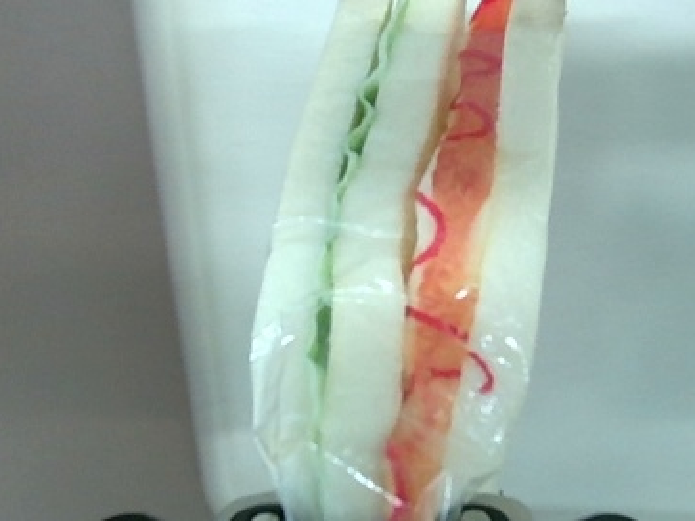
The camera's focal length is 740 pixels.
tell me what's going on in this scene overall a close-up view shows white bread with a frilly green filling on one side and an orange-red filling with bright red strands on the other, all in shiny clear wrap. it's in front of a pale, whitish surface with a grey area to the left. dark rounded parts, probably the gripper's, poke in along the bottom edge.
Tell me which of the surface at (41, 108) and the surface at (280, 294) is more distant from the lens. The surface at (41, 108).
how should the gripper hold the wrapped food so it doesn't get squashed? gently, with a light, even squeeze
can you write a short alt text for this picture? a sandwich with green and orange-red fillings in clear plastic wrap, seen against a pale surface.
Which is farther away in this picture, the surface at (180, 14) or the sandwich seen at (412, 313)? The surface at (180, 14).
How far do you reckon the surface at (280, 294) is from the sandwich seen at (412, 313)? 22 millimetres.
